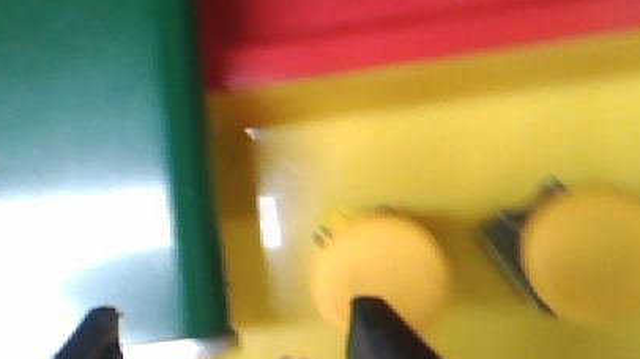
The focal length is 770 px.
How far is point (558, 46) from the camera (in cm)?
25.8
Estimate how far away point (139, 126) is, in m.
0.23
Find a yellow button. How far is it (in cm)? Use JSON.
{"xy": [598, 247], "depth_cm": 20.7}
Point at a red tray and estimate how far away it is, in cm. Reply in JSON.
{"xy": [300, 3], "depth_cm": 29.9}
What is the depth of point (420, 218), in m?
0.29
